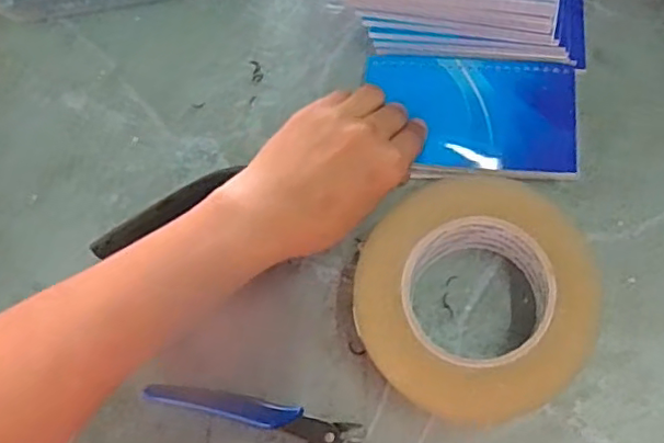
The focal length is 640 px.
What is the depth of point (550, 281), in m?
0.34
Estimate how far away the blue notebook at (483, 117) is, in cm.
41.5
